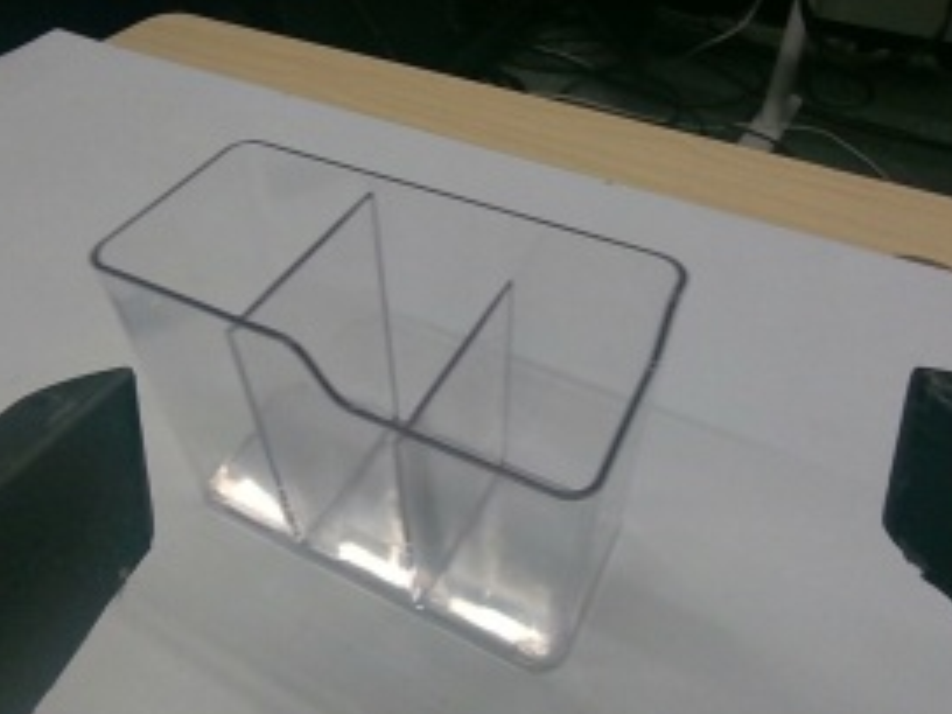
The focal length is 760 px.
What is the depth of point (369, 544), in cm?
20.2
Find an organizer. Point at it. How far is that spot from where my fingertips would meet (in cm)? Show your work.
Where the fingertips would meet: at (502, 389), depth ≈ 11.2 cm
Organizer: at (397, 337), depth ≈ 22.8 cm
Ahead = object depth - fingertip depth = 22.8 - 11.2 = 11.6 cm
Right of the fingertips ≈ -2.2 cm
Down from the fingertips ≈ -0.9 cm
Distance = √(ahead² + right² + down²) = √(11.6² + (-2.2)² + (-0.9)²) = 11.8 cm
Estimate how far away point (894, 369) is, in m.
0.280
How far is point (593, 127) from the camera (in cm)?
44.5
